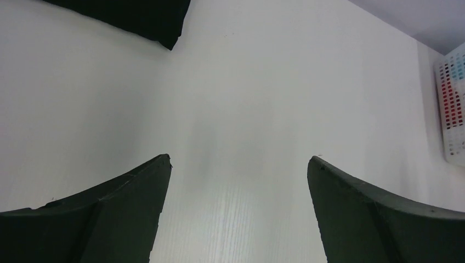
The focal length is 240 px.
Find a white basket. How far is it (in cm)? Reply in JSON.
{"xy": [449, 67], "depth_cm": 59.3}
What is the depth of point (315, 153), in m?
0.412
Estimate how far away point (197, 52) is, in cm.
35.9
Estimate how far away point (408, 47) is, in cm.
60.6
